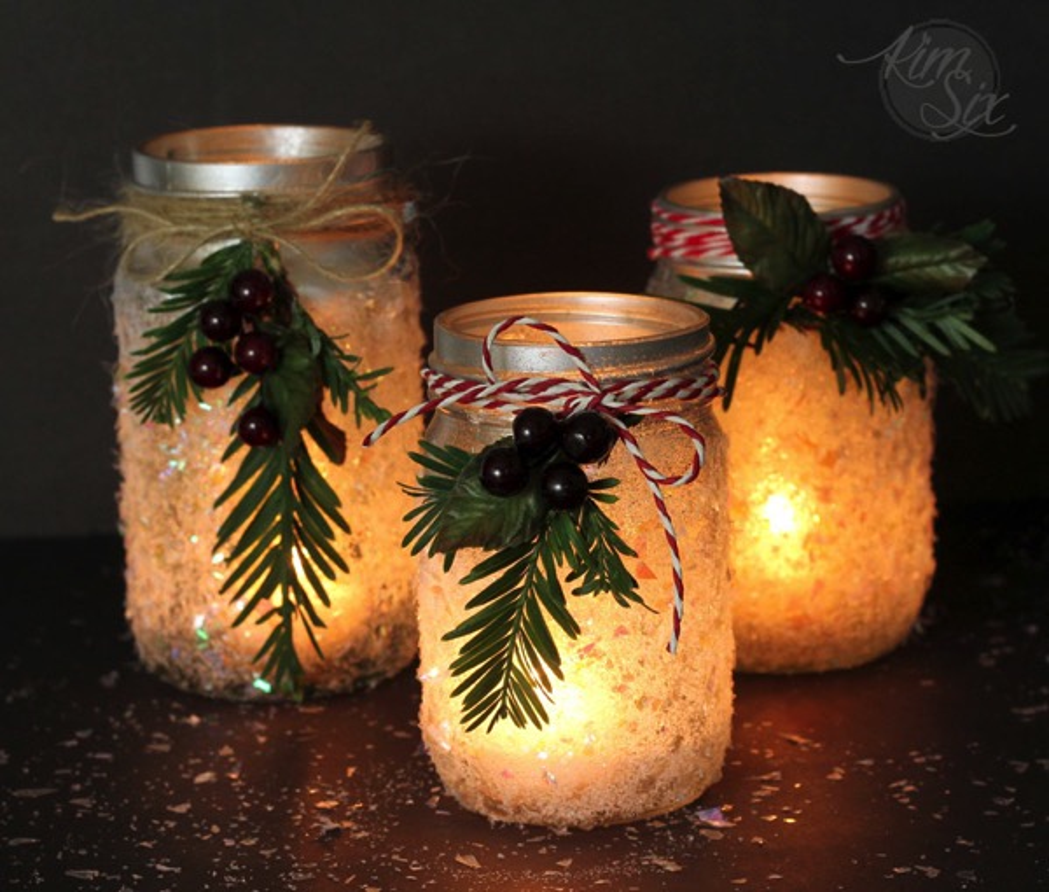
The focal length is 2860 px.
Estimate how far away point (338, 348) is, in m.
0.779
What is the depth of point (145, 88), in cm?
91.8
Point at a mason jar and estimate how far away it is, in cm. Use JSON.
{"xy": [193, 452], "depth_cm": 79.5}
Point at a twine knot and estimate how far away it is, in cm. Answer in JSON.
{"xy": [584, 401], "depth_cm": 69.5}
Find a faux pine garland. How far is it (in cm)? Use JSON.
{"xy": [875, 303], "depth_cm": 77.2}
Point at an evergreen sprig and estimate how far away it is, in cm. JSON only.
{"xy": [278, 473], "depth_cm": 77.8}
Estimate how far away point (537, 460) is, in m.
0.695
